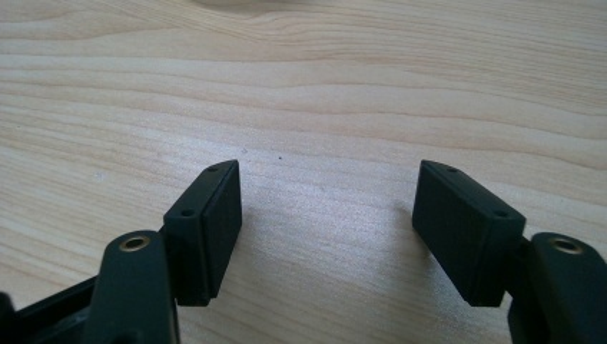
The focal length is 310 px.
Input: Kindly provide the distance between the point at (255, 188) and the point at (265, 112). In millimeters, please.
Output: 35 mm
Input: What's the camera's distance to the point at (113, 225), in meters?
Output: 0.107 m
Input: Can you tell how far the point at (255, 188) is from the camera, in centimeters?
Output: 11.3 cm
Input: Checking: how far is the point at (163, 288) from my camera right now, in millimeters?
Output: 50 mm
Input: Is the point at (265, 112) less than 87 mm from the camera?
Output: no
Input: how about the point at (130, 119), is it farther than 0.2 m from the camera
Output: no
